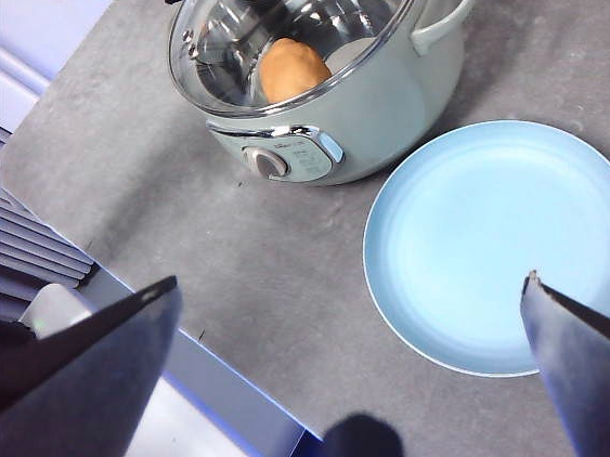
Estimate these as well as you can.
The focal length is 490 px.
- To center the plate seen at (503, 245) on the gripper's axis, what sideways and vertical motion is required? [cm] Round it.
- To line the gripper up with the plate seen at (503, 245) in its own frame, it should move 12 centimeters to the right and 10 centimeters down.
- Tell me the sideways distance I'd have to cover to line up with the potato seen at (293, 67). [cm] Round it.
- The sideways correction needed to align the end effector with the potato seen at (293, 67) is 5 centimeters to the left.
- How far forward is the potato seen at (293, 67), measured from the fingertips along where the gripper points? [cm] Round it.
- Moving straight along its axis, the tool tip reaches the level of the potato seen at (293, 67) after 31 centimeters.
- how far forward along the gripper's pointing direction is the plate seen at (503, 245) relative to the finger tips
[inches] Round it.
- Along where the gripper points, the separation between its tips and the plate seen at (503, 245) is 9 inches.
